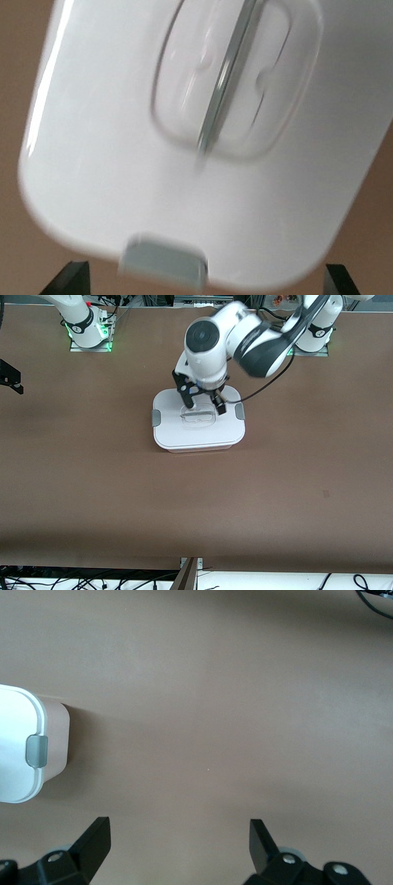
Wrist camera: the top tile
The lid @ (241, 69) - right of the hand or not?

Yes.

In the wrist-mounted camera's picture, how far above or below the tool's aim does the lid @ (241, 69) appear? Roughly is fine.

Up 90 millimeters.

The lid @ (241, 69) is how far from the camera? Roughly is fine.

~278 millimeters.

